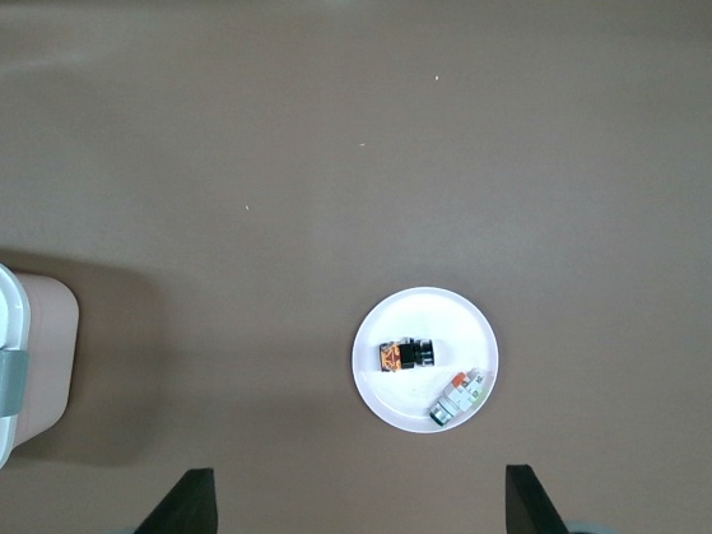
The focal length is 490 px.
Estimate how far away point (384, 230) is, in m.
0.633
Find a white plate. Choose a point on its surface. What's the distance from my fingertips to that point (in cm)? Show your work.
Where the fingertips would meet: at (360, 475), depth ≈ 16.4 cm
White plate: at (436, 314), depth ≈ 63.3 cm
Ahead = object depth - fingertip depth = 63.3 - 16.4 = 46.9 cm
Right of the fingertips ≈ 6.7 cm
Down from the fingertips ≈ -3.7 cm
Straight-line distance = sqrt(ahead^2 + right^2 + down^2) = sqrt(46.9^2 + 6.7^2 + (-3.7)^2) = 47.5 cm
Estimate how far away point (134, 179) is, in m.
0.626
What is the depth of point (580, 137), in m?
0.635
